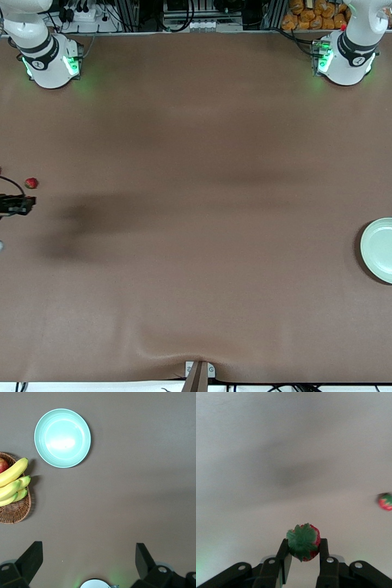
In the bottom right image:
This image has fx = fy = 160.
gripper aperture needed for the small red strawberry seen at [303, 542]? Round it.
3 cm
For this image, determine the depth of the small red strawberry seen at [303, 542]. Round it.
14 cm
